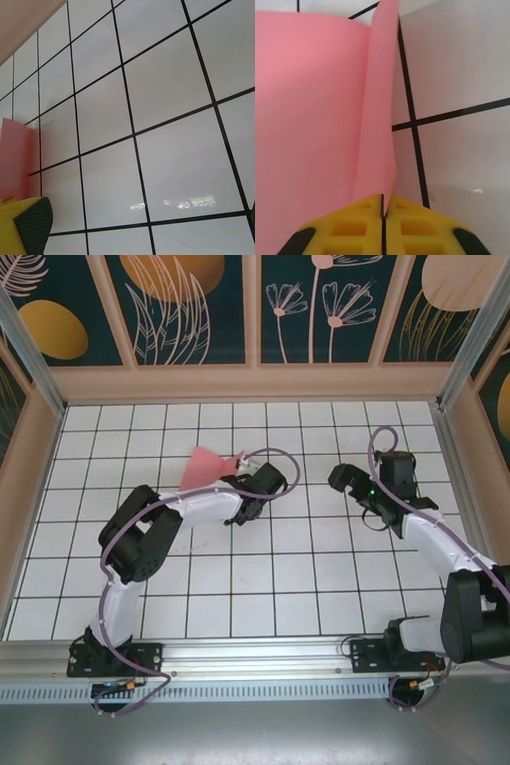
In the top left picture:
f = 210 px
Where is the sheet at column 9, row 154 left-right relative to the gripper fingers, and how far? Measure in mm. Left by 228 millimetres
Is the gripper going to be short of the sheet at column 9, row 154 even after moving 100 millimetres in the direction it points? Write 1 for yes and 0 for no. 1
